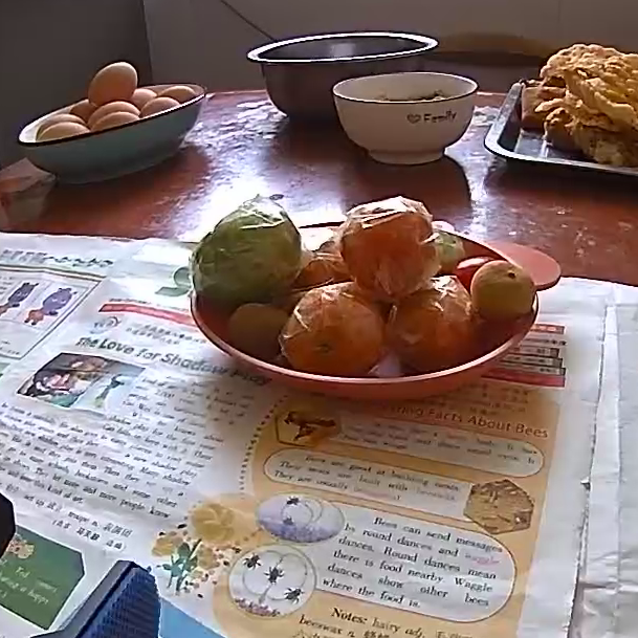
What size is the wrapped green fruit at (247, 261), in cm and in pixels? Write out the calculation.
True size ≈ 4.2 cm
Opposite edges: (219, 221), (276, 301)
Size in pixels = √((276 − 219)² + (301 − 221)²) = 98 px
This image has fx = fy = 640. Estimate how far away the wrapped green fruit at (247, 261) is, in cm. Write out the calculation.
Depth = focal length × true size / size in pixels = 640 × 4.2 / 98 = 27.4 cm
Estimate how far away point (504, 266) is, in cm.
25.5
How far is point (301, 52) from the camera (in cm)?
62.1
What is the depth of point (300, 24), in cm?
115.6
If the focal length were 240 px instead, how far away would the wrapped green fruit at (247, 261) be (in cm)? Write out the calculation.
Depth = focal length × true size / size in pixels = 240 × 4.2 / 98 = 10.3 cm
